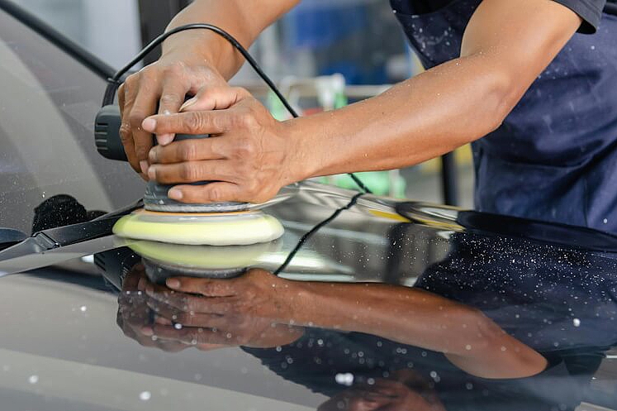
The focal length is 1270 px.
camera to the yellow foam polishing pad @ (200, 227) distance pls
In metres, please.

1.24 m.

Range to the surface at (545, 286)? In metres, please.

1.18 m.

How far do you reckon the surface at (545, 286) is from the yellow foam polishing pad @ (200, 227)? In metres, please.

0.33 m.

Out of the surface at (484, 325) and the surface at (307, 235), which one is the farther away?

The surface at (307, 235).

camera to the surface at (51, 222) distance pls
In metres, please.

1.30 m.

